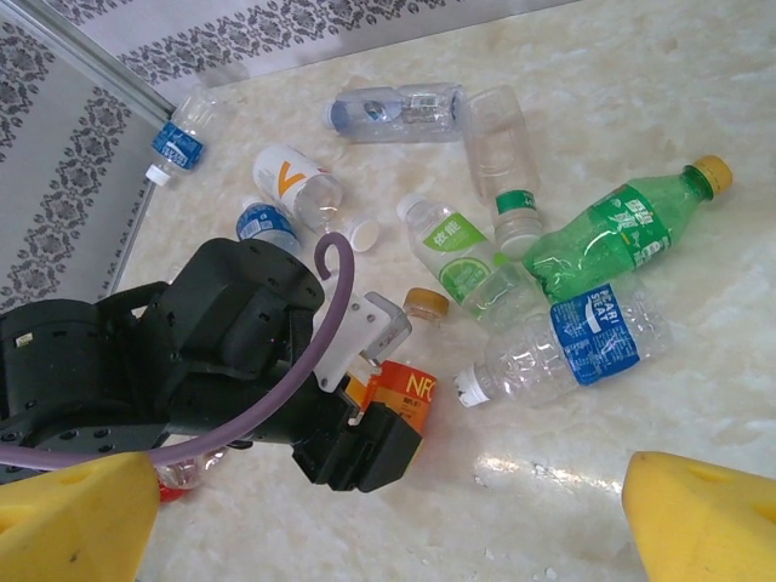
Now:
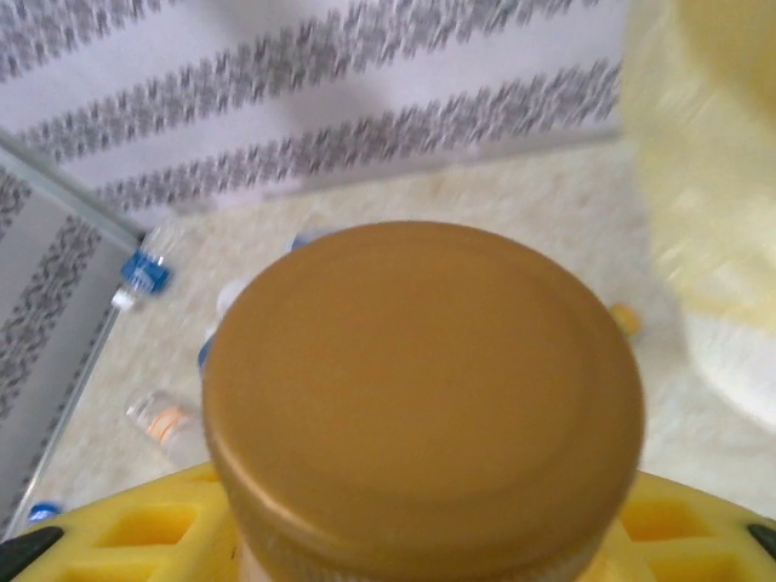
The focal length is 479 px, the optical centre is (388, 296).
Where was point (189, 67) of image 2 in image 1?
out of view
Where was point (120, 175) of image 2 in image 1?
[144, 39]
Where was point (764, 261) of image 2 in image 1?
out of view
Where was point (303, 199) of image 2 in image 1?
[342, 61]
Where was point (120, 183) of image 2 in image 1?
[145, 49]
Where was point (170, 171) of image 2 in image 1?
[196, 33]
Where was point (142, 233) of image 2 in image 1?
[171, 107]
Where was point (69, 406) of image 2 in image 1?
[113, 284]
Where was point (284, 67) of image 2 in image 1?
out of view
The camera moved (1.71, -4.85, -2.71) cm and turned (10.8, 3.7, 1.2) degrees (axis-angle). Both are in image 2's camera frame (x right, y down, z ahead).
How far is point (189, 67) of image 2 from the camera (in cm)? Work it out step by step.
In image 1: out of view, so can't triangulate
Depth by eye ≈ 56.7 cm
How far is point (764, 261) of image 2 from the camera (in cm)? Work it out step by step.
In image 1: out of view, so can't triangulate
Depth by eye ≈ 17.4 cm
